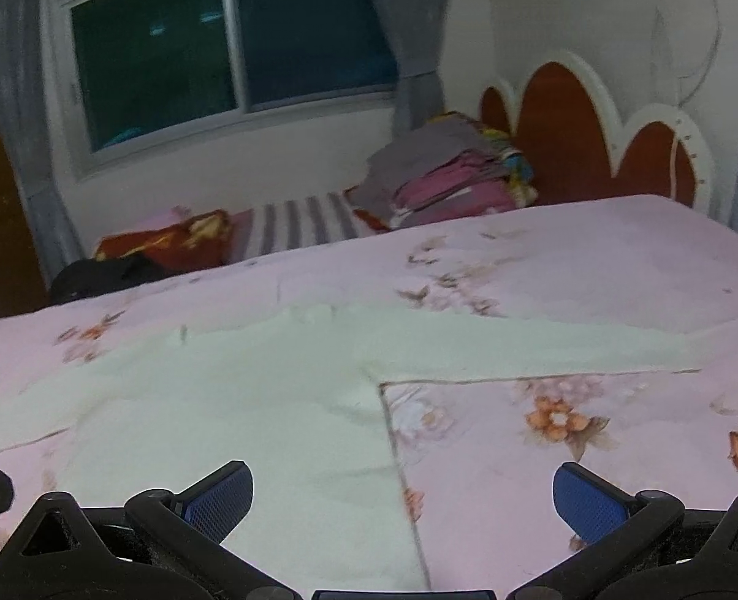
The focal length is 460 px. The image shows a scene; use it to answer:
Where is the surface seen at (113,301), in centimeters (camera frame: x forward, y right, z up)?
(76.0, -47.7, 1.1)

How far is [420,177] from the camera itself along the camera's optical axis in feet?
5.456

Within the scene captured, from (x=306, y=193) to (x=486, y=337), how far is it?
6.081 ft

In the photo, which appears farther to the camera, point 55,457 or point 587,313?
point 587,313

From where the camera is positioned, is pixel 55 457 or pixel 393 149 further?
pixel 393 149

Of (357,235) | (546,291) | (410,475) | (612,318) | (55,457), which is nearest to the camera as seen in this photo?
(410,475)

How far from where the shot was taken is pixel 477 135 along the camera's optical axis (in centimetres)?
168.0

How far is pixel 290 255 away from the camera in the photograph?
81.9 centimetres

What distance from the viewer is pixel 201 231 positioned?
159.3 cm

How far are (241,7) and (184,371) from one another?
2.020 metres

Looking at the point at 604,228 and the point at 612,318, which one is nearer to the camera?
the point at 612,318

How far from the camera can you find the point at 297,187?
2.203 m

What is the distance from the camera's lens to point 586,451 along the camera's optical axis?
356 millimetres

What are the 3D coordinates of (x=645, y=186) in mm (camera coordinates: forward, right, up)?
(1102, 772, 348)

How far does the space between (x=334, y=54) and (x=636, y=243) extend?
1828mm

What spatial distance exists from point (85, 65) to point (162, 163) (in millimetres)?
718

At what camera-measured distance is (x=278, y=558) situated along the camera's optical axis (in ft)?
1.005

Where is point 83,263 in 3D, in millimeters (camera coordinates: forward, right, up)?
(1361, -989, 153)

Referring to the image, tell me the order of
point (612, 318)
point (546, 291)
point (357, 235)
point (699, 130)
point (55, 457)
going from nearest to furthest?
point (55, 457) < point (612, 318) < point (546, 291) < point (699, 130) < point (357, 235)

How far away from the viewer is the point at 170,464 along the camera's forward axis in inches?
15.93

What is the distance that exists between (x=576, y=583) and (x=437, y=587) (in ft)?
0.884

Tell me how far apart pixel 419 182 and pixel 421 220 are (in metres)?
0.166

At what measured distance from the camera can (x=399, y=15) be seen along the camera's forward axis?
6.012 feet
